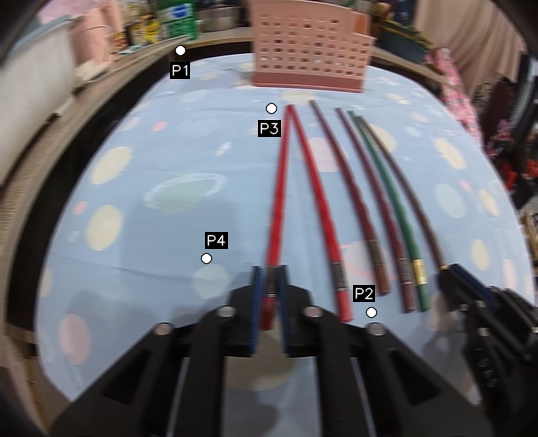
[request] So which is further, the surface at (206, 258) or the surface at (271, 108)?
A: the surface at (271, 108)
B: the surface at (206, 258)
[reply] A
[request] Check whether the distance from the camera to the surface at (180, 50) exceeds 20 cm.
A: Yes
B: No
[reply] A
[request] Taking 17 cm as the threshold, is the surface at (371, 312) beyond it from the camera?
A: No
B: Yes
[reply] A
